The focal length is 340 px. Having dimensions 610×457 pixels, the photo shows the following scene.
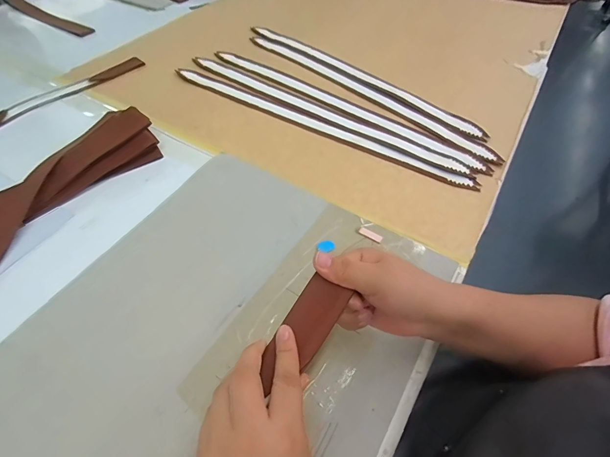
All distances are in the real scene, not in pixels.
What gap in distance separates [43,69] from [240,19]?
432 mm

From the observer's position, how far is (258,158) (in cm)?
52.4

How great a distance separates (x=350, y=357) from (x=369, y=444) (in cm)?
7.3

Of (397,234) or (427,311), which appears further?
(397,234)

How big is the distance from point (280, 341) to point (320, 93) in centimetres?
48.5

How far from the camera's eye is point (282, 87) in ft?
2.048

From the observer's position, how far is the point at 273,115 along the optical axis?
576mm

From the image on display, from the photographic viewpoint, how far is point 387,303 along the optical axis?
0.897ft

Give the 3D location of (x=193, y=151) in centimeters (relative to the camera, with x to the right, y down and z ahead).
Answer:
(-17.0, -11.8, 52.3)

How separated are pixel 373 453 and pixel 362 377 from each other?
6.1 centimetres

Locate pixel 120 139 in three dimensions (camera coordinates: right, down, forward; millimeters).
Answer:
(-267, -129, 494)

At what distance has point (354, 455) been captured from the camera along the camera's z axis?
0.946ft

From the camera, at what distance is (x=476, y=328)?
294mm

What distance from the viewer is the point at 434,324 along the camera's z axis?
287mm

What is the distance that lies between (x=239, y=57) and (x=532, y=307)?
0.672 m

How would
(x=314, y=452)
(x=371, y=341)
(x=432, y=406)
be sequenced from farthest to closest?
(x=432, y=406) > (x=371, y=341) > (x=314, y=452)

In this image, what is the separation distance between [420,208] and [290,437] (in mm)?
336

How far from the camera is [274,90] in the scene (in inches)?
24.38

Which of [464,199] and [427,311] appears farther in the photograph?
[464,199]

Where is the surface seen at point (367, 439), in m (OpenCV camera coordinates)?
(0.055, 0.184, 0.297)

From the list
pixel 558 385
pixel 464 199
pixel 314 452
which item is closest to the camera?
pixel 558 385

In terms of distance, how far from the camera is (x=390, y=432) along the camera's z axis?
11.85 inches

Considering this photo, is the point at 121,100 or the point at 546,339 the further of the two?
the point at 121,100
